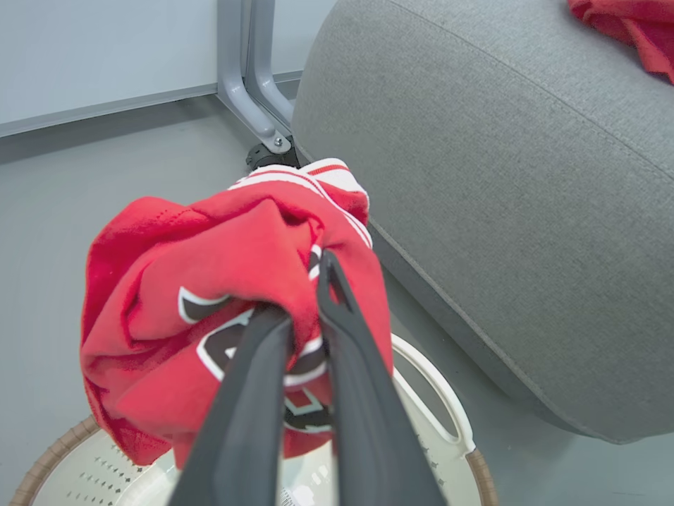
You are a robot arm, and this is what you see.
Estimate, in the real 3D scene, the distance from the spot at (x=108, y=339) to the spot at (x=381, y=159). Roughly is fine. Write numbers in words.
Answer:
thirty-five centimetres
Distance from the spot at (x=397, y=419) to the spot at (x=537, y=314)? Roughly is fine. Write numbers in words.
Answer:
thirty-three centimetres
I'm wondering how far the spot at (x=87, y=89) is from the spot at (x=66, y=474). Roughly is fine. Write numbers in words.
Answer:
fifty-two centimetres
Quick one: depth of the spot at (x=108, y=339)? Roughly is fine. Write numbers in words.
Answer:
ten centimetres
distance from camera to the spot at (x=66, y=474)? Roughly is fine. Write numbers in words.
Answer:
twenty-one centimetres
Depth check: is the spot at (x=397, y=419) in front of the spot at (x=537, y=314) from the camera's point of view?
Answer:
yes
